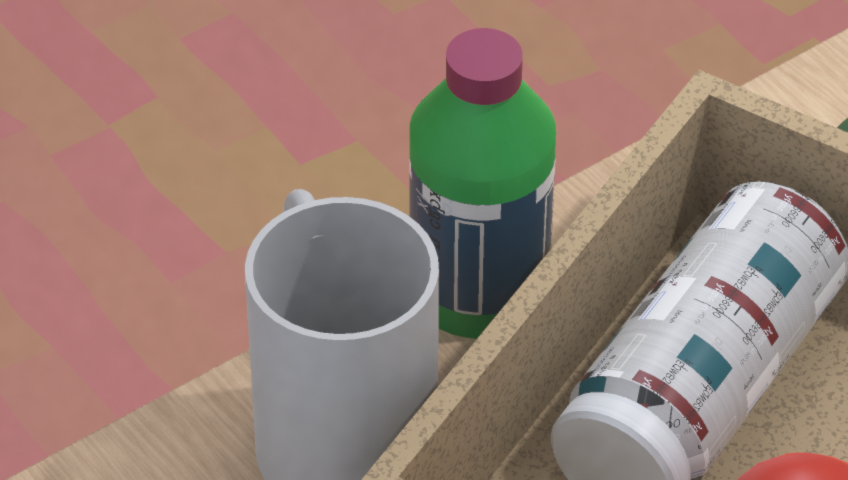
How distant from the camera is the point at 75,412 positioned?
2.086 m

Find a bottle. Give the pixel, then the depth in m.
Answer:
(482, 178), 1.253 m

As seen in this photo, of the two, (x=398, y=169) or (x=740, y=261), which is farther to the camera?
(x=398, y=169)

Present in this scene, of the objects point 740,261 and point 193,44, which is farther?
point 193,44

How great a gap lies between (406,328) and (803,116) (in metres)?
0.216

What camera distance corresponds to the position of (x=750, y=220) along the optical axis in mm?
1281

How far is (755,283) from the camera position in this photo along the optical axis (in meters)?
1.260

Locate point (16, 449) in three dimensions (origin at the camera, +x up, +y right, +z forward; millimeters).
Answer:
(-136, -264, 2064)

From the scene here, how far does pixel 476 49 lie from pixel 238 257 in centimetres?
95.0

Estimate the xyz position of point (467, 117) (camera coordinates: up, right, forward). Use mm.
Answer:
(48, 17, 1247)

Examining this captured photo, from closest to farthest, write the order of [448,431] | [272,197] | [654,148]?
1. [448,431]
2. [654,148]
3. [272,197]

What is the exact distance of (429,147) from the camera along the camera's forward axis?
1259 mm

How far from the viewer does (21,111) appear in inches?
89.61

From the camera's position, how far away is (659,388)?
4.005 ft

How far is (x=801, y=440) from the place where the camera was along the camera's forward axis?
128.1 cm

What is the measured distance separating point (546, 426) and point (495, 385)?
0.064m

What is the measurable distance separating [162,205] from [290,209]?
997 millimetres

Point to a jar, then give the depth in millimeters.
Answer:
(704, 340), 1239 millimeters

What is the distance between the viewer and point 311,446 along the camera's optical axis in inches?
48.36
